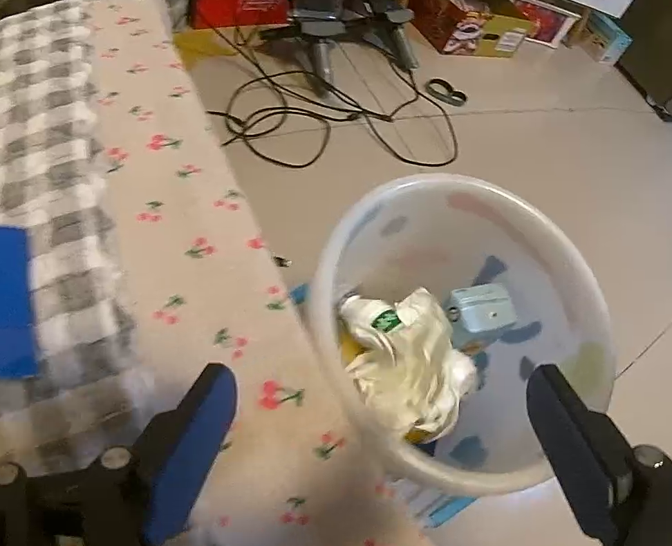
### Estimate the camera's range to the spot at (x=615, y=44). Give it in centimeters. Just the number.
116

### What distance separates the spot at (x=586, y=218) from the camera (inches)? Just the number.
29

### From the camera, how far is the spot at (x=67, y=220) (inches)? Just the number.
7

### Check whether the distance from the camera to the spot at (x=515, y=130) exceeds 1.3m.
No.

